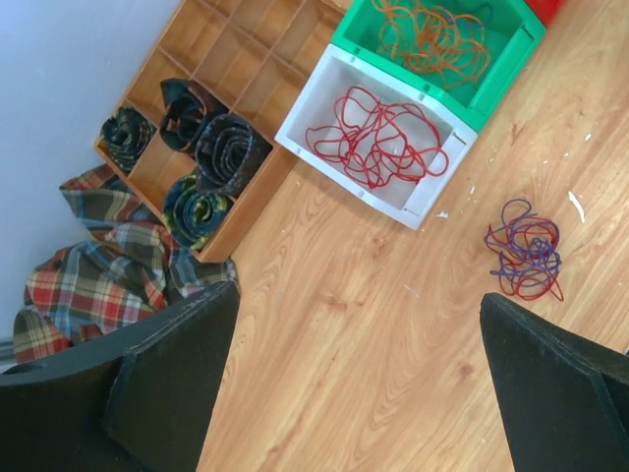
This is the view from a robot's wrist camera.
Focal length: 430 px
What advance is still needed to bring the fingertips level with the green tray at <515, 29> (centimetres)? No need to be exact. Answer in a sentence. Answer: Moving straight along its axis, the tool tip reaches the level of the green tray at <515, 29> after 37 centimetres.
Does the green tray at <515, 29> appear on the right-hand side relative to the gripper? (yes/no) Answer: yes
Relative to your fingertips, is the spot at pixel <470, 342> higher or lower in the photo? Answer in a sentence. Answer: The spot at pixel <470, 342> is lower in the photo.
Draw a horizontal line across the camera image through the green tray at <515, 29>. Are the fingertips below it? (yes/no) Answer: Yes.
